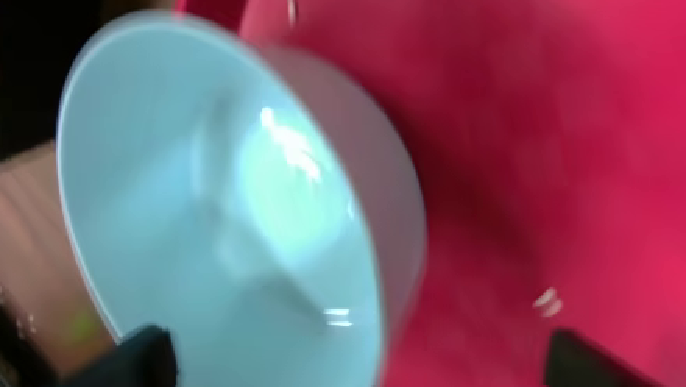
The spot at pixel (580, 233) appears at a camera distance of 12 cm.
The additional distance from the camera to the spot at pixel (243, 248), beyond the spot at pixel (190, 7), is 4 cm.
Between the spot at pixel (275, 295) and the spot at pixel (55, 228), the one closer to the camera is the spot at pixel (275, 295).
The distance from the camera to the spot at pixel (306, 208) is 17 cm.
